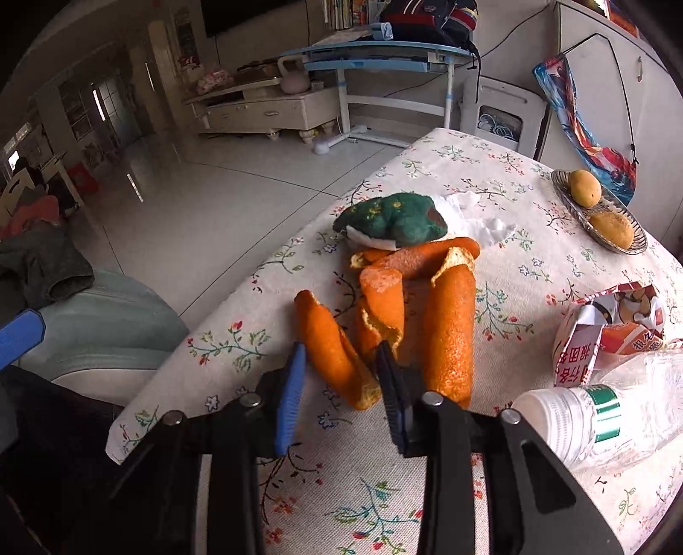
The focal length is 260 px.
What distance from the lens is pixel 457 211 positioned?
0.188 meters

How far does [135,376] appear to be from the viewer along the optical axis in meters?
0.271

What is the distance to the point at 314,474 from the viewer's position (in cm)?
9.8

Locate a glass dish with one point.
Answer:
[567, 200]

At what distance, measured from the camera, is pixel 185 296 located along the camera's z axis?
758mm

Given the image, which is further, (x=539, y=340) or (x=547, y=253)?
(x=547, y=253)

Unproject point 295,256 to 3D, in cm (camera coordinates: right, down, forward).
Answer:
(-3.2, -2.1, 18.2)

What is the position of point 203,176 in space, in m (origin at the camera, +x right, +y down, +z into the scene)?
(-0.822, -0.658, 1.314)

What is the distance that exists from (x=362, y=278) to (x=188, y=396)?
0.397 feet

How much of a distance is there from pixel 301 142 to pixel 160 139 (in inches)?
97.32

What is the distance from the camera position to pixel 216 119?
5.287ft

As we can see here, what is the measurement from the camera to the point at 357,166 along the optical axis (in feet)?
3.703

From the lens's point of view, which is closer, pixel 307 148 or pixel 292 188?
pixel 292 188

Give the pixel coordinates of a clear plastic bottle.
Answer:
(598,413)

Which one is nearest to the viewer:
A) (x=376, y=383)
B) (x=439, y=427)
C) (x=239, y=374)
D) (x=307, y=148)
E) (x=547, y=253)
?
(x=439, y=427)

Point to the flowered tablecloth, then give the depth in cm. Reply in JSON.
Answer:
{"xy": [391, 491], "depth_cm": 9.1}

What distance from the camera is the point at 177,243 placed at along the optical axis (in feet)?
3.079

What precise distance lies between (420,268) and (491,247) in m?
0.074

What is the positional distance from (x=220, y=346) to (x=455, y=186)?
24.3cm

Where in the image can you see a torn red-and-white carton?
(605, 328)

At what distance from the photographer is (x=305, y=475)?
98mm
